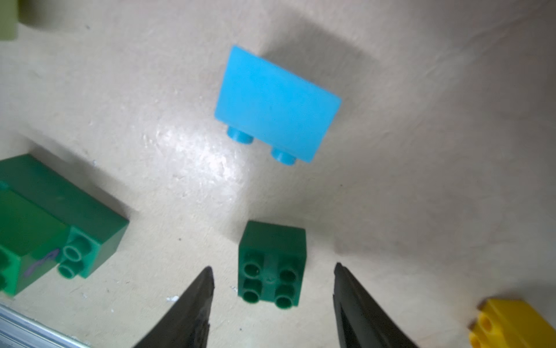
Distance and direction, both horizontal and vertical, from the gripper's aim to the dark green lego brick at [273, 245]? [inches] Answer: Left: 0.1 in, up: 0.7 in.
